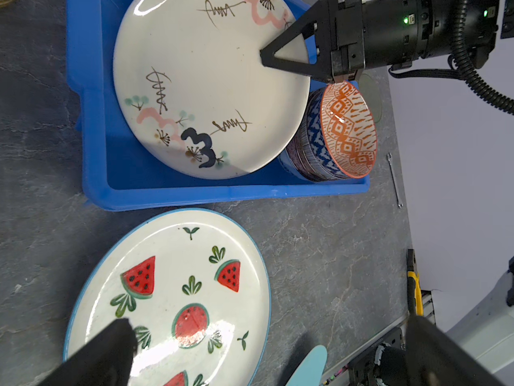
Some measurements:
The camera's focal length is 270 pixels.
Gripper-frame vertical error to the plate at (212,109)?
up: 1.7 cm

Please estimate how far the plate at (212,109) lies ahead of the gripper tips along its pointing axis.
approx. 23.5 cm

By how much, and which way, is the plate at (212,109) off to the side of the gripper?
left: 5.3 cm

